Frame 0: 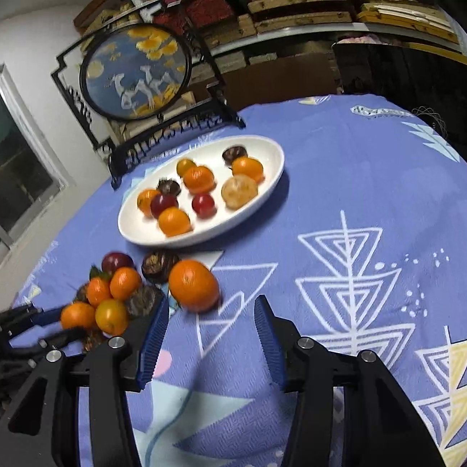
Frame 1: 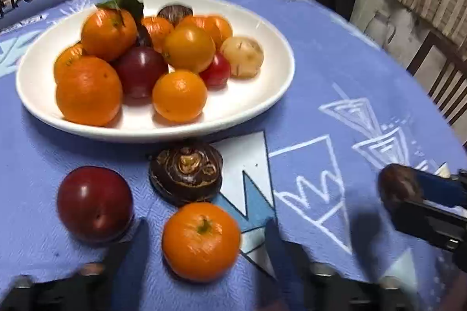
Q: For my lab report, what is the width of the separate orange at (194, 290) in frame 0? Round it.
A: roughly 5 cm
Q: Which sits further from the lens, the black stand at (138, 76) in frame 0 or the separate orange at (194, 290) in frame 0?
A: The black stand, by depth.
